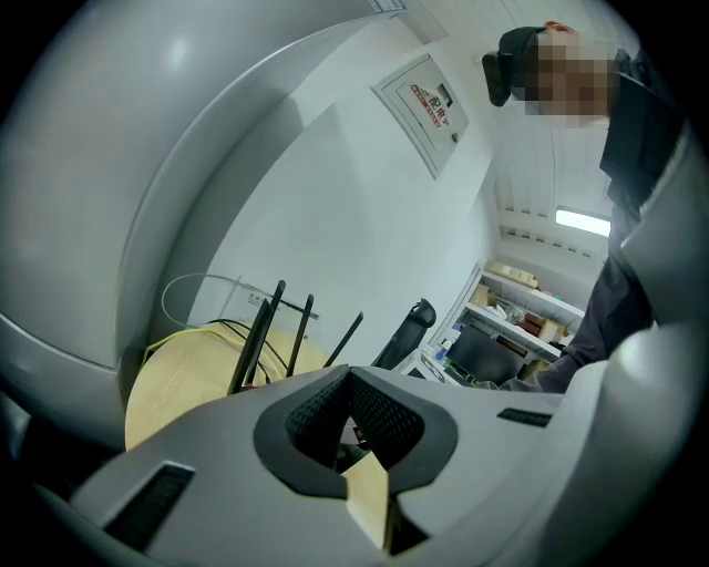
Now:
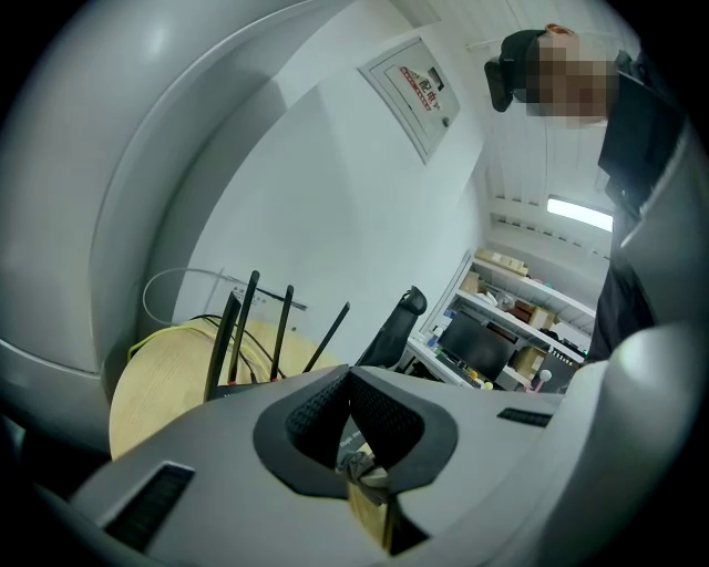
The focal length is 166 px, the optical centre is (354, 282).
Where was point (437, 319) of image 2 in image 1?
[445, 332]
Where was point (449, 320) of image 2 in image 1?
[458, 333]
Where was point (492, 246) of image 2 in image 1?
[501, 258]
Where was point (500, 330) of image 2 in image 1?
[509, 344]
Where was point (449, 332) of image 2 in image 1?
[457, 346]
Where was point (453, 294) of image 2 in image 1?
[463, 307]
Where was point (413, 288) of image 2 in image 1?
[423, 300]
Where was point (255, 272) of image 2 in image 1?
[281, 282]
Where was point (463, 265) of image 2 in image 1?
[472, 278]
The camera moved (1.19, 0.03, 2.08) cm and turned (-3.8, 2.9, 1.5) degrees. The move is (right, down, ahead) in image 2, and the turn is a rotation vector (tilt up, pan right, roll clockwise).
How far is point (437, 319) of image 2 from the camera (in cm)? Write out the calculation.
Match in image 1: (445, 332)
Lens distortion: too large to triangulate
Depth by eye ≈ 190.9 cm
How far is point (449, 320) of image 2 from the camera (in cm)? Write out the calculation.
Match in image 1: (458, 333)
Lens distortion: too large to triangulate
Depth by eye ≈ 181.3 cm
